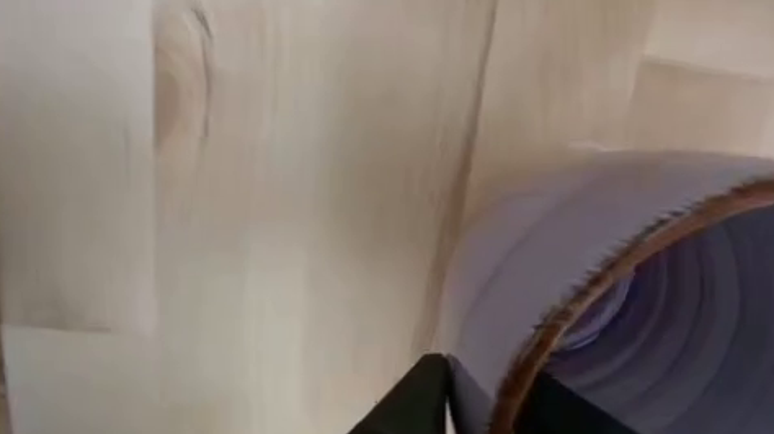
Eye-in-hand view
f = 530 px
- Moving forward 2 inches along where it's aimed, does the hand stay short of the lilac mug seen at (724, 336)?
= no
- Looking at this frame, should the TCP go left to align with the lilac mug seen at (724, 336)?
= no
